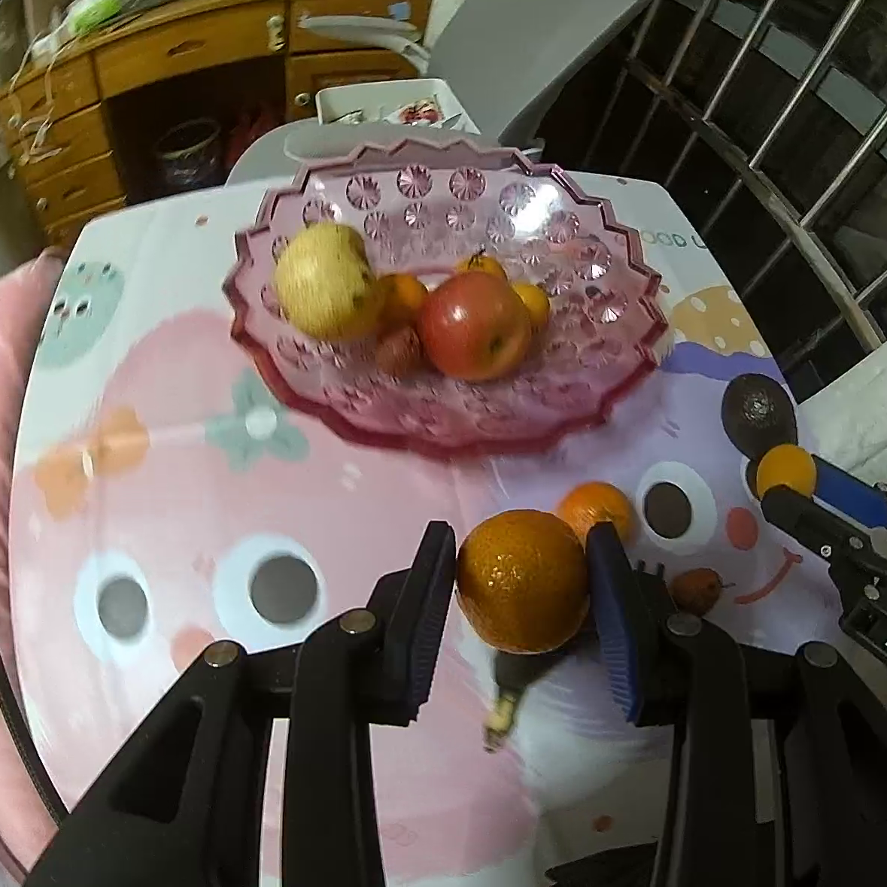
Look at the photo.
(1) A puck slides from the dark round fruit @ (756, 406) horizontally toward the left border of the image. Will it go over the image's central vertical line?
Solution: Yes
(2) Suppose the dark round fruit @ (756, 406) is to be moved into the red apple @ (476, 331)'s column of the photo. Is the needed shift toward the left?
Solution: Yes
